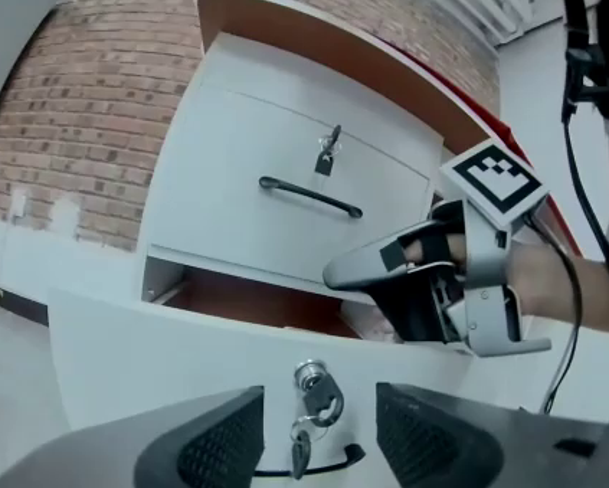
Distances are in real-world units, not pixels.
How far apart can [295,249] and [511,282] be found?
18.8cm

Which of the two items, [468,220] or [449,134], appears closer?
[468,220]

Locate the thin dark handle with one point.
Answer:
(353, 455)

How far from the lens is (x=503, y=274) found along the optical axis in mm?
104

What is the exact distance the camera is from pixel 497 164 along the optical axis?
12.3cm

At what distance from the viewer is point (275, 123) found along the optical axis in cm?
21.8

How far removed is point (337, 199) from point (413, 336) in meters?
0.16

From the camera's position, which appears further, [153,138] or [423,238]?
[153,138]

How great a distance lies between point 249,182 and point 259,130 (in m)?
0.06

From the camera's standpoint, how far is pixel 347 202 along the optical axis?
0.790ft

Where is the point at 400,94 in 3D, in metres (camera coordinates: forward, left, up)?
(0.237, -0.115, 0.191)

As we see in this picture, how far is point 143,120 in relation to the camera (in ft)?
2.14

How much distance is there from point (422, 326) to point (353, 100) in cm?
25.9

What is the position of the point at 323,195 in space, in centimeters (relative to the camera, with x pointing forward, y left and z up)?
(23.3, -2.0, 5.3)

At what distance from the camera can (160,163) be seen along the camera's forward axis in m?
0.19

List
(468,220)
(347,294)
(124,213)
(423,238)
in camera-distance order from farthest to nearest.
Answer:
(124,213)
(347,294)
(423,238)
(468,220)

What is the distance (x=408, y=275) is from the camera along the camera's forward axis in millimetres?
146

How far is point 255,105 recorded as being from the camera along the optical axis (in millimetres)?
212
